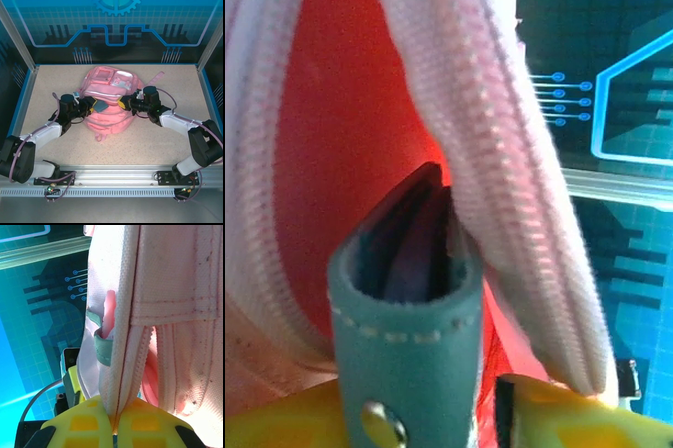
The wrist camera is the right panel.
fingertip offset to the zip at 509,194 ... right by 0 inches / up by 2 inches / back by 0 inches
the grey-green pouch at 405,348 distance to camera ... 2 inches
